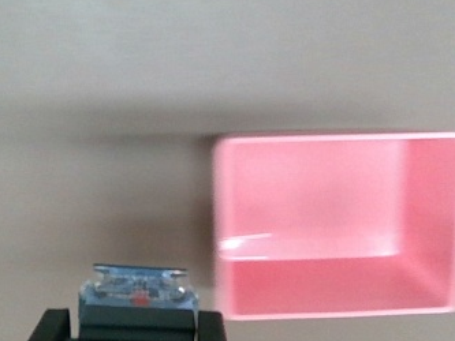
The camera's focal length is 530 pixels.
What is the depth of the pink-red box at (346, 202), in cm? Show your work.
Actual span ≈ 12.0 cm
Opposite edges: (345, 136), (349, 316)
Span in the image = √((349 - 345)² + (316 - 136)²) = 180 px
Depth = focal length × actual span / span in the image = 530 × 12.0 / 180 = 35.3 cm
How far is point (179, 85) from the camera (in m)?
0.354
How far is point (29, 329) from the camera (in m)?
0.383
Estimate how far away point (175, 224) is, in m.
0.372
